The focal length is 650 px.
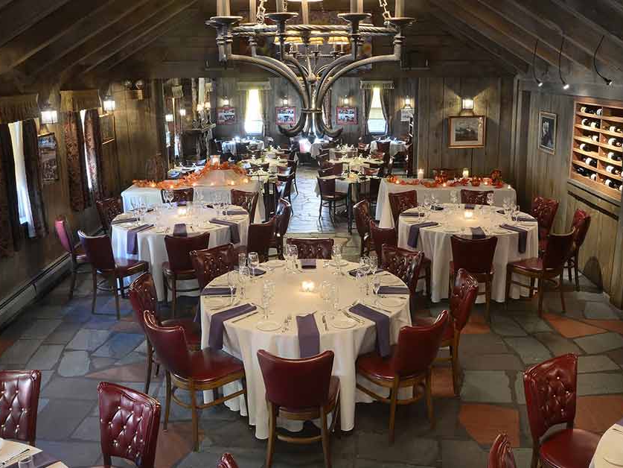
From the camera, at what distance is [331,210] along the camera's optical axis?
12.9 metres

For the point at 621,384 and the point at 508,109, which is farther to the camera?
the point at 508,109

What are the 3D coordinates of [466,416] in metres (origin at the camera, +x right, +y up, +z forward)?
(1.27, -1.50, 5.27)

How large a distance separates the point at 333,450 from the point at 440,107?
28.3ft

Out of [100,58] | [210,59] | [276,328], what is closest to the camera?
[276,328]

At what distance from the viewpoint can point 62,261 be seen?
9399mm

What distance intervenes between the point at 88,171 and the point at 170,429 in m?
6.63

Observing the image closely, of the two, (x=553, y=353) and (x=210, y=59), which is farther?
(x=210, y=59)

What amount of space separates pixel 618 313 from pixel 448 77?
6018 millimetres

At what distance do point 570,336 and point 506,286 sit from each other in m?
1.07

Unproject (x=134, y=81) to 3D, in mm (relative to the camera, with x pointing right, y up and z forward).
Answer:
(-3423, 2952, 12831)

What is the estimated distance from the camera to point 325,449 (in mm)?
4558

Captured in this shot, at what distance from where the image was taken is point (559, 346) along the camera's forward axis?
6.56m

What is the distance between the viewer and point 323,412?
14.7 feet

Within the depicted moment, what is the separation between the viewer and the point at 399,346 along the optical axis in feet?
15.3

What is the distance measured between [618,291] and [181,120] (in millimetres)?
14065

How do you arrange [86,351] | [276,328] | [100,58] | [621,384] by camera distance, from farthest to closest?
[100,58] > [86,351] > [621,384] > [276,328]

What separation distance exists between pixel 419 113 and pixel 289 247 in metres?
6.84

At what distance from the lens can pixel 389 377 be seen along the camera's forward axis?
4.83 metres

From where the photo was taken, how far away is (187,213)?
8661mm

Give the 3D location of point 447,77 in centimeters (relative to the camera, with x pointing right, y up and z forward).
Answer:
(253, 290, 1192)

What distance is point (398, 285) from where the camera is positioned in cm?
564

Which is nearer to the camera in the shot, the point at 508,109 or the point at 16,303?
the point at 16,303
